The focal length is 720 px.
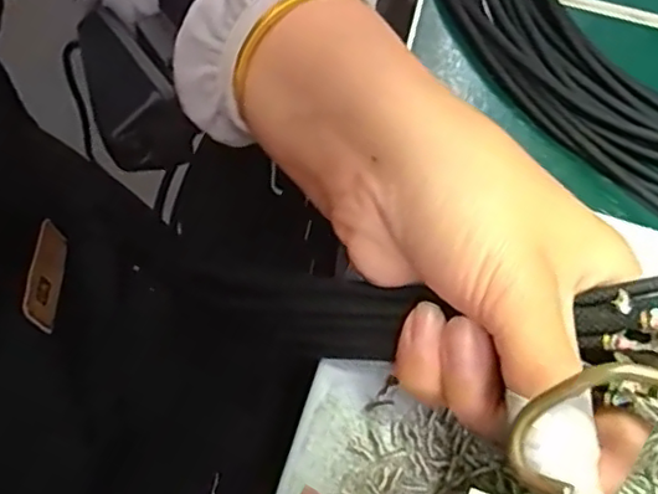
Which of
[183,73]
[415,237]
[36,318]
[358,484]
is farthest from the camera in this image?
[36,318]

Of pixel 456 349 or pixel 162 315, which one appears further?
pixel 162 315

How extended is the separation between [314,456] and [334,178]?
85 millimetres

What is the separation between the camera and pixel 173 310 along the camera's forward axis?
437mm

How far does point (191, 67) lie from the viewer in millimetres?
245

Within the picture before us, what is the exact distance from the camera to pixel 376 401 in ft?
0.751

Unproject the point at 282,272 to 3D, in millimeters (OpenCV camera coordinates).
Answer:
(-15, 8, 233)

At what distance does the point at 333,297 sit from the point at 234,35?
0.093 m

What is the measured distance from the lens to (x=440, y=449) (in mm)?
222

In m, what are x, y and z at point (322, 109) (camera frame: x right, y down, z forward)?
(-0.002, -0.040, 0.208)

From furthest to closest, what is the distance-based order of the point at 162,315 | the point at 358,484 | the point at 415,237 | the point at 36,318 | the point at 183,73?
the point at 162,315 > the point at 36,318 > the point at 183,73 > the point at 358,484 > the point at 415,237

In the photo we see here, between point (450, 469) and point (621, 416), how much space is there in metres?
0.055

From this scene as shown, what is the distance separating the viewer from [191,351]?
1.423 feet

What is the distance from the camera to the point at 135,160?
0.838ft

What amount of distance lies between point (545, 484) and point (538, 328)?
0.125 ft

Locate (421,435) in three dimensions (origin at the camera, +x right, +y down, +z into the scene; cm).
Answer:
(2.9, 5.9, 22.4)

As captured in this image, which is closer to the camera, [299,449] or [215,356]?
[299,449]

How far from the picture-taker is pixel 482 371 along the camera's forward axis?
19.0 centimetres

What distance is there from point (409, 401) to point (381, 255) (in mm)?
55

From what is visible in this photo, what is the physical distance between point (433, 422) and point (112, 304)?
259mm

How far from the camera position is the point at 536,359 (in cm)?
17.1

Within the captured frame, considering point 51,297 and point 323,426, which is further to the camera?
point 51,297

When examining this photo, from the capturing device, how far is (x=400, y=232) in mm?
193
